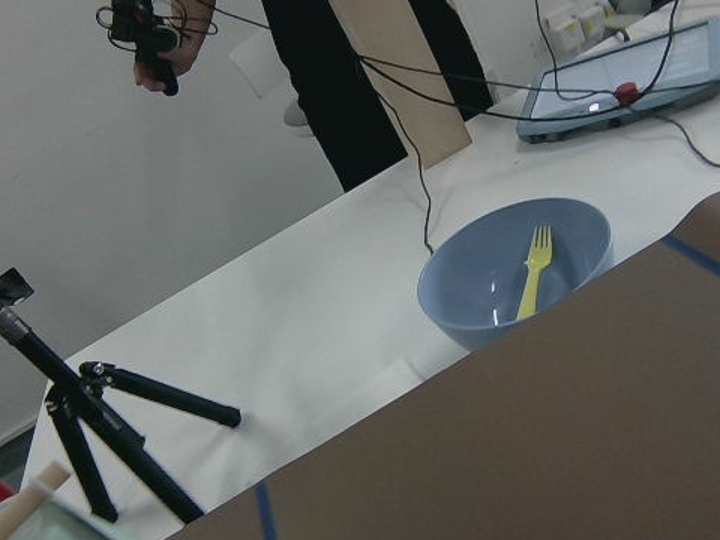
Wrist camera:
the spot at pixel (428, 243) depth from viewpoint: 94.8 centimeters.
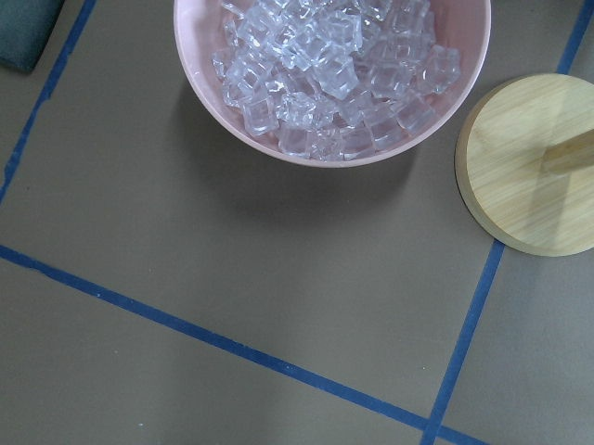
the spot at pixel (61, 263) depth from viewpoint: 35.6 centimeters.
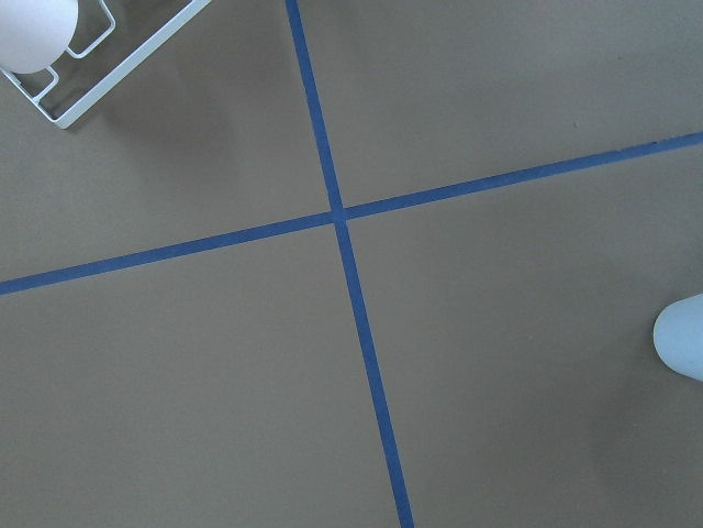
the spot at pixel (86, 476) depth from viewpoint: 38.6 centimeters.
